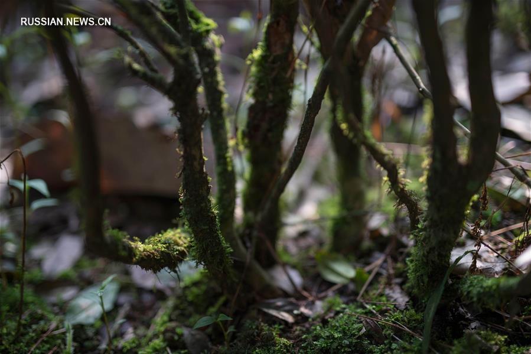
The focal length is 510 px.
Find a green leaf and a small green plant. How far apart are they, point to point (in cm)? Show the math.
Green leaf: at (91, 304), depth ≈ 60.3 cm
Small green plant: at (218, 321), depth ≈ 48.9 cm
Offset across the image ≈ 16.0 cm
Depth offset = 60.3 - 48.9 = 11.4 cm
Straight-line distance = √(offset across the image² + depth offset²) = √(16.0² + 11.4²) = 19.6 cm
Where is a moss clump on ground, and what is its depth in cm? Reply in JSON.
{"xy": [151, 249], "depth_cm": 47.9}
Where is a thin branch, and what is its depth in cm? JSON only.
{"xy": [120, 33], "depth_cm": 47.9}
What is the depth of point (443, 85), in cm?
39.6
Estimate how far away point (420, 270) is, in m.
0.469
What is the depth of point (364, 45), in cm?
59.7
